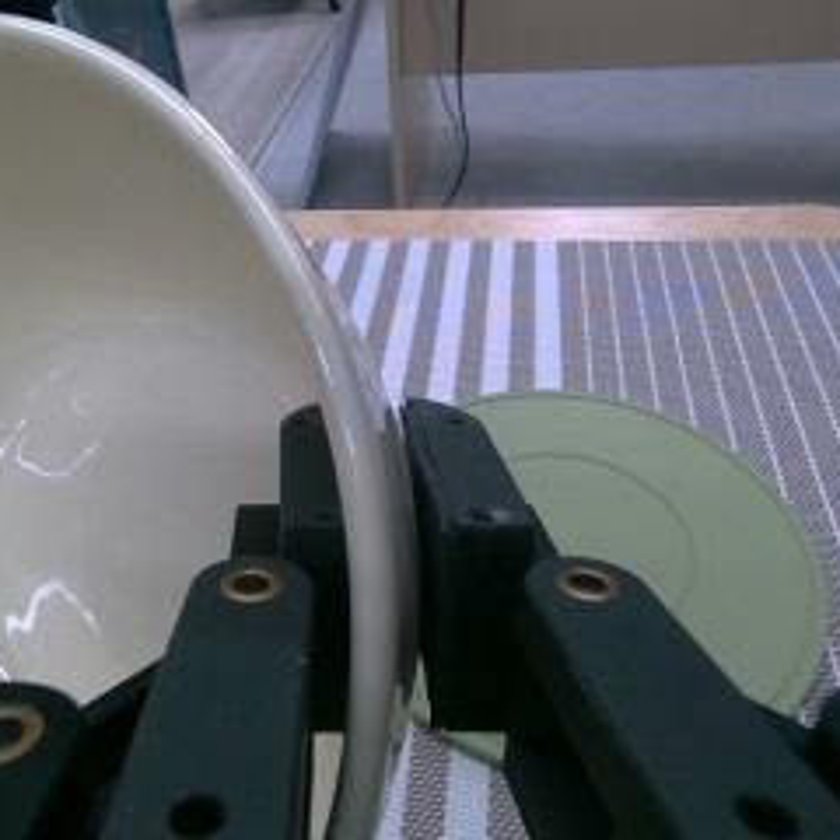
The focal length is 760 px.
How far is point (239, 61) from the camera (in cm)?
259.9
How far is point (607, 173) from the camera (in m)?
1.788
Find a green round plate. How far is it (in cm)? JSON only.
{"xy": [652, 502], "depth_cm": 27.0}
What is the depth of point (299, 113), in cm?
218.7
